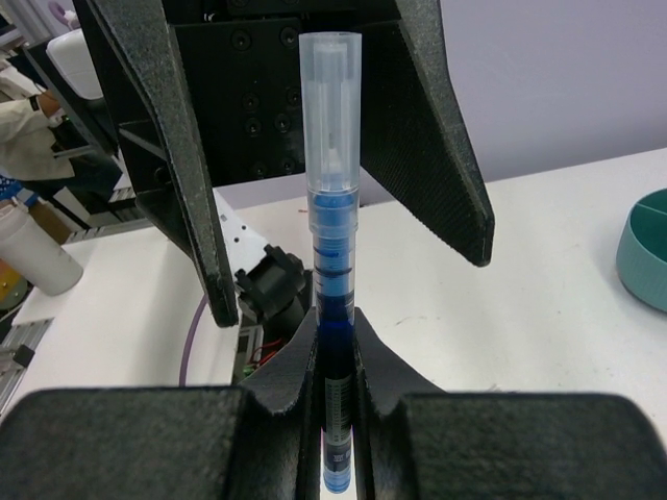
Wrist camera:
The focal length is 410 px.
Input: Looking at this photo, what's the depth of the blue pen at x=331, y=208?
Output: Estimated at 90 millimetres.
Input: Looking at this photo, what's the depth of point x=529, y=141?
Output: Estimated at 722 millimetres.
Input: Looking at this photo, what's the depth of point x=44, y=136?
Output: Estimated at 1311 millimetres.
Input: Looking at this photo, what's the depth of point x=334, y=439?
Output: Estimated at 124 millimetres.
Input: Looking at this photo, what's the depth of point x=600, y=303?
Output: Estimated at 526 millimetres.
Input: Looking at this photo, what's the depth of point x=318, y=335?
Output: Estimated at 113 millimetres.
